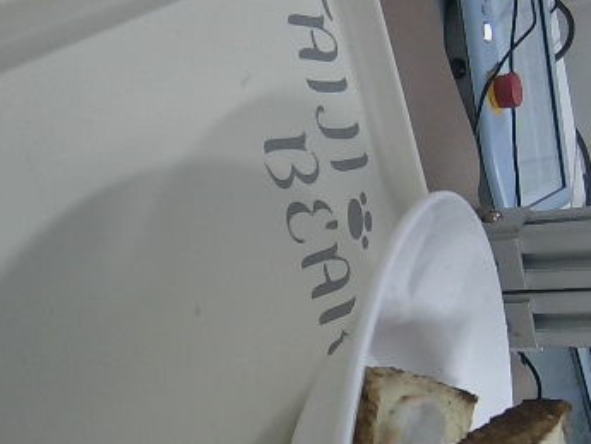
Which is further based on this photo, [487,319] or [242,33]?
[487,319]

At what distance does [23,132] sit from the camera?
6.64 inches

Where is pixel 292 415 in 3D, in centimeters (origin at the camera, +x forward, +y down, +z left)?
(24.4, 6.0, 0.1)

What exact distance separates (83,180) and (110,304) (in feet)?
0.096

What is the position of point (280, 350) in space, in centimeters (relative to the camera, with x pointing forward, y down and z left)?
(24.2, 3.9, 0.5)

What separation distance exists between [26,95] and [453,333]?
162 millimetres

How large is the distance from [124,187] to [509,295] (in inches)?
9.89

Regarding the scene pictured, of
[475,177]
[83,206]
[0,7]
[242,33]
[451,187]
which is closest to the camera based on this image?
[0,7]

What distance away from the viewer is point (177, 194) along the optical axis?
0.209 meters

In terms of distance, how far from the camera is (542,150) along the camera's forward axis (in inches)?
29.18

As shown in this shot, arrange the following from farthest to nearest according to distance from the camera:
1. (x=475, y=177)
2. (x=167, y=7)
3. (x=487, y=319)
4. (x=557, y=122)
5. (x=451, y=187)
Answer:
1. (x=557, y=122)
2. (x=475, y=177)
3. (x=451, y=187)
4. (x=487, y=319)
5. (x=167, y=7)

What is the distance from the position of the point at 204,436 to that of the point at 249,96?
101 millimetres

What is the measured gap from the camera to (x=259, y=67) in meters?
0.249

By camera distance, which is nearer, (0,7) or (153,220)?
(0,7)

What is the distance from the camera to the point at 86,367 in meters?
0.176

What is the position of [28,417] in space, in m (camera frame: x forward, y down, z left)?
(0.161, 0.041, 0.056)

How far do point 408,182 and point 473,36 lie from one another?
0.980ft

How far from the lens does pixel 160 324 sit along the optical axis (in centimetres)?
19.8

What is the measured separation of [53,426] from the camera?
0.166 metres

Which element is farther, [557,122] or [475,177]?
[557,122]

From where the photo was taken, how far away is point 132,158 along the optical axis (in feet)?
0.644

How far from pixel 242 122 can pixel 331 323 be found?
77mm

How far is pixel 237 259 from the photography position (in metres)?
0.228
